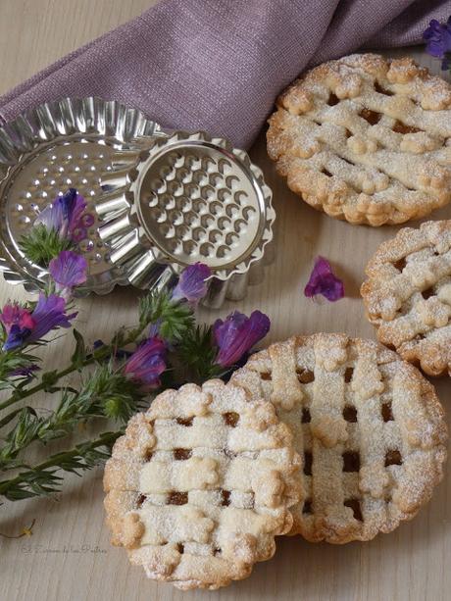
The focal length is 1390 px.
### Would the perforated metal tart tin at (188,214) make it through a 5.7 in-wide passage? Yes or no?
Yes.

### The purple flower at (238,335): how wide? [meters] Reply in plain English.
Width-wise, the purple flower at (238,335) comes in at 0.018 m.

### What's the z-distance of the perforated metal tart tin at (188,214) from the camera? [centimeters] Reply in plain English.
The camera sees the perforated metal tart tin at (188,214) at a depth of 63.4 cm.

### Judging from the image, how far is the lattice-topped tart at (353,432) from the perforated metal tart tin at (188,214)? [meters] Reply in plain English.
A straight line from the lattice-topped tart at (353,432) to the perforated metal tart tin at (188,214) would be 0.126 m long.

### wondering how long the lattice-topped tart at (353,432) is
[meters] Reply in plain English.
The length of the lattice-topped tart at (353,432) is about 0.090 m.

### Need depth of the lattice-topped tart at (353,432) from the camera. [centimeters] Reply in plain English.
The camera sees the lattice-topped tart at (353,432) at a depth of 59.7 cm.

